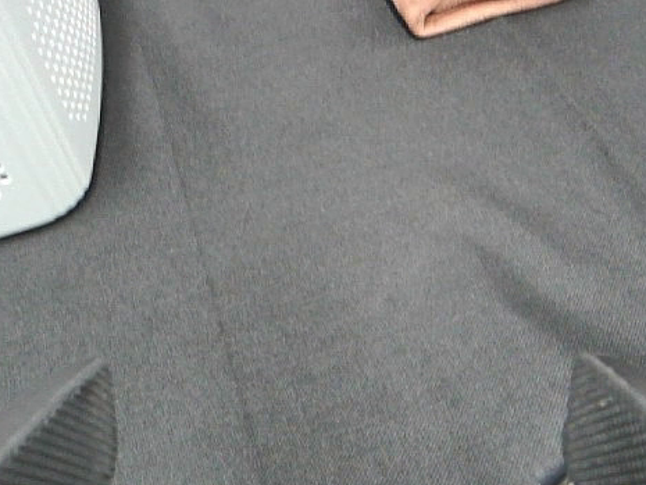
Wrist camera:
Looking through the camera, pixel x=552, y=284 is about 40.3 centimetres away.
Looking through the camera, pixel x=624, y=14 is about 54.4 centimetres away.
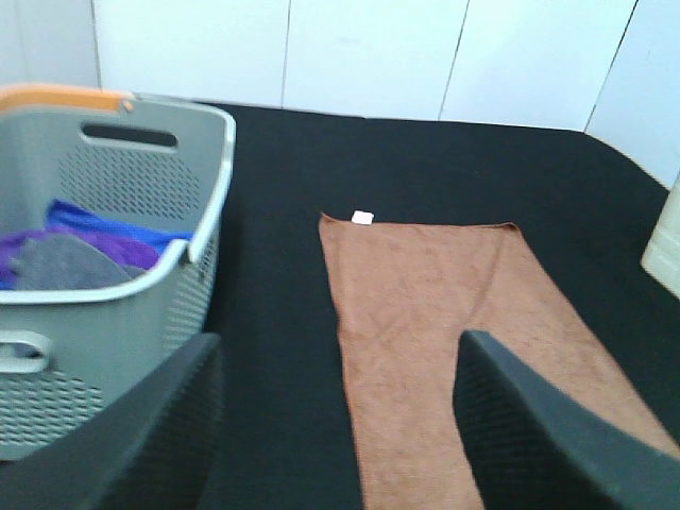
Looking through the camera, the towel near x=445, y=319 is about 63.4 centimetres away.
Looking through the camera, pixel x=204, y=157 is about 65.5 centimetres away.
